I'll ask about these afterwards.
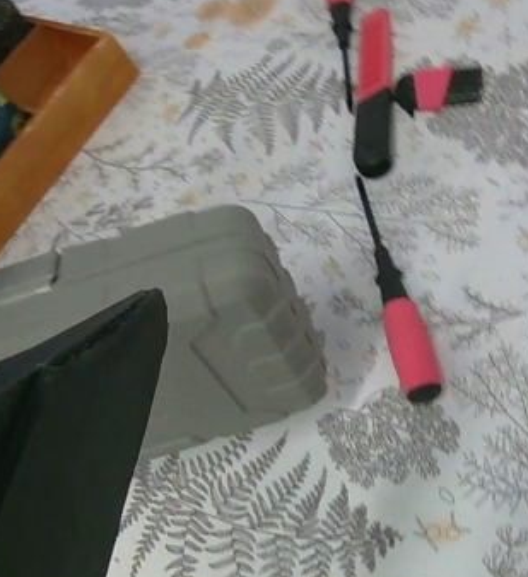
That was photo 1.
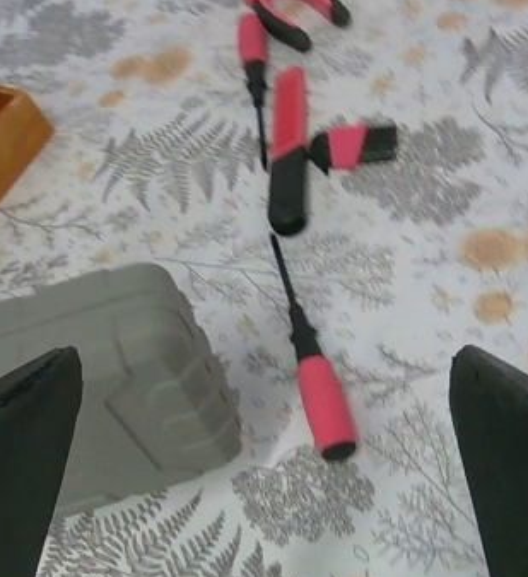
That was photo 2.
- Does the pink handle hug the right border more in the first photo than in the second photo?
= yes
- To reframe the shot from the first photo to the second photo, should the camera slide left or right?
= right
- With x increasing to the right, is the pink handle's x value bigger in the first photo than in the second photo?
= yes
